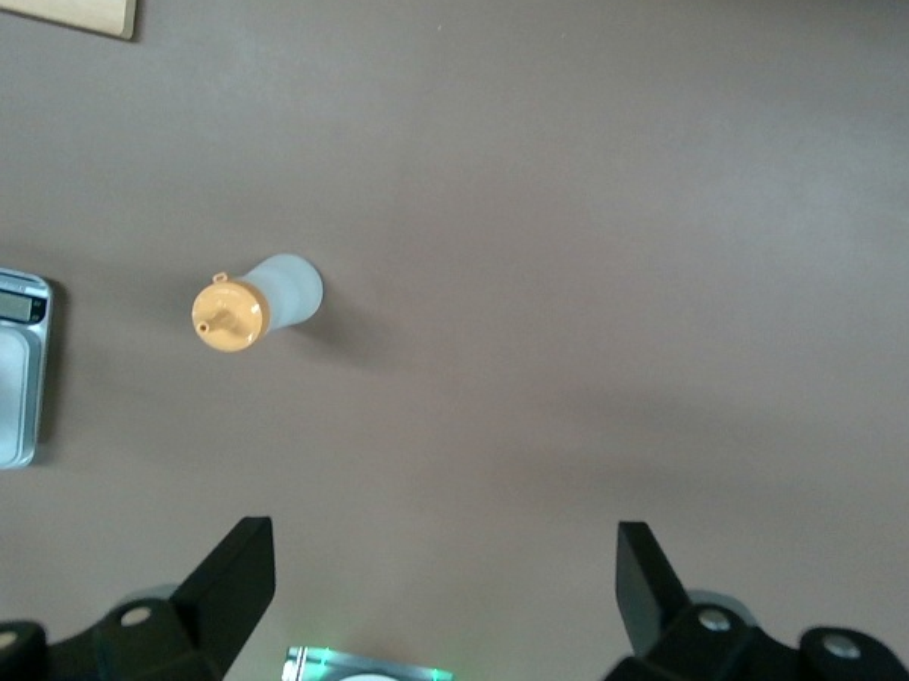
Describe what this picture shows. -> A small bottle with a yellow-orange lid lies on a plain grayish surface between a digital scale at the left edge and two black gripper fingers at the bottom, with parts of other objects at the edges.
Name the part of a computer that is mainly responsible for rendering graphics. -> The graphics processing unit (GPU)
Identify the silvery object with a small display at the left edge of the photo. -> It looks like a small digital scale.
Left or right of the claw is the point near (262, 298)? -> left
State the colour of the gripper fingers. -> The gripper fingers are black.
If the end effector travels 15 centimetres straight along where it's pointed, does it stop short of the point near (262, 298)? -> yes
